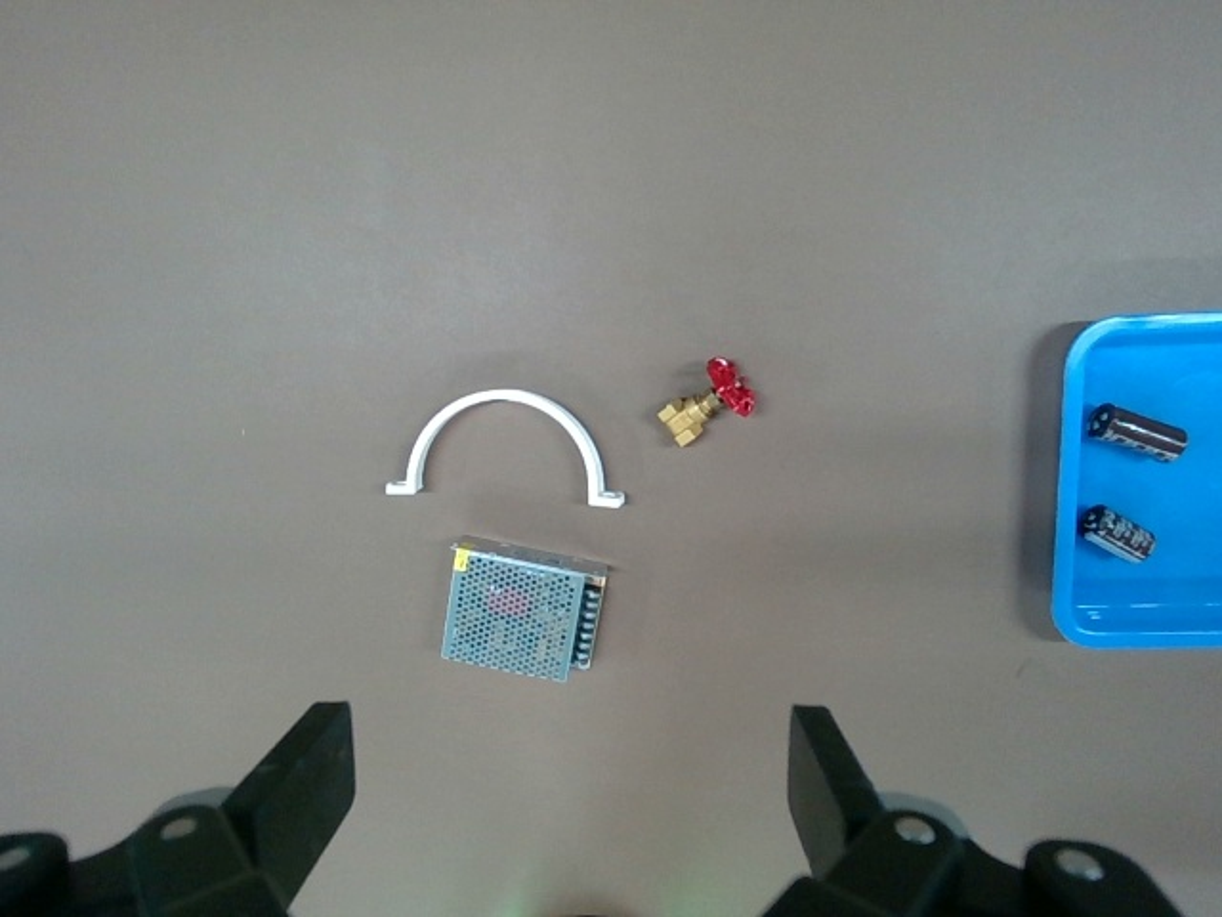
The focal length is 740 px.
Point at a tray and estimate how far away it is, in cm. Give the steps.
Pixel: (1148, 610)
Edges: (1136, 316), (1136, 648)
Apparent size = 648 - 316 = 332 px
Physical size: about 26.5 cm
Distance = focal length * physical size / apparent size = 740 * 26.5 / 332 = 59.1 cm
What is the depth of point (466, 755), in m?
0.680
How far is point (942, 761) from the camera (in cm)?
64.9
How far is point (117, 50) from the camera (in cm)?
59.8
